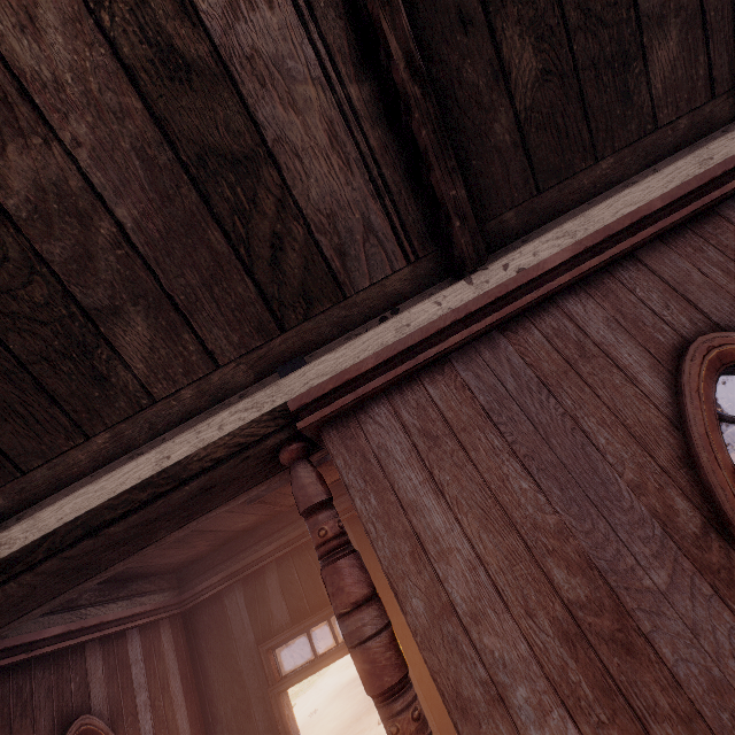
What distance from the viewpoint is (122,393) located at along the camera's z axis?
2.43 metres

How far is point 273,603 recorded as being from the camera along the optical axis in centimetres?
554

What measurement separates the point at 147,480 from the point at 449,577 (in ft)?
6.03

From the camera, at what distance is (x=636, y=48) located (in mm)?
2447

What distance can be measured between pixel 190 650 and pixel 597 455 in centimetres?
647

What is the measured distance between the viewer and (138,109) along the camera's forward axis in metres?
2.03

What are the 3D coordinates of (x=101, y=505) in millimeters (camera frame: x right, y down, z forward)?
(-1619, 843, 2238)

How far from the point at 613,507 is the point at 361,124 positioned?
8.39 ft

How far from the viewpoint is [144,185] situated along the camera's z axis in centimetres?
213

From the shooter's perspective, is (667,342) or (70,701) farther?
(70,701)

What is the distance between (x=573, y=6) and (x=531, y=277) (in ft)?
5.62

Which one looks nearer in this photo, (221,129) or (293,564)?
(221,129)

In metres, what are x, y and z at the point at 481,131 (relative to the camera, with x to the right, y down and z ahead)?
(0.75, -1.54, 2.40)

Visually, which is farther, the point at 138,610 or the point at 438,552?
the point at 138,610

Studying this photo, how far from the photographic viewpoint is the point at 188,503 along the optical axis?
2.46 metres

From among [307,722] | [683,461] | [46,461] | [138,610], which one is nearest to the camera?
[683,461]

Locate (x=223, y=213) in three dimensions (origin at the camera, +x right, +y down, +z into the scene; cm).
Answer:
(-88, -95, 225)

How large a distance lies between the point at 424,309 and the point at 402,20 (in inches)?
60.5

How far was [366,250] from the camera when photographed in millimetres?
2477

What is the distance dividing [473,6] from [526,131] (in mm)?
768

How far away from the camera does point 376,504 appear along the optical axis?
2.03 meters

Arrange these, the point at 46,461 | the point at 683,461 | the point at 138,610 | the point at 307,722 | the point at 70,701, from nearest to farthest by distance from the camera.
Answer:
the point at 683,461 → the point at 46,461 → the point at 70,701 → the point at 138,610 → the point at 307,722

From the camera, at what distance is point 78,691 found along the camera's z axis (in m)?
3.89
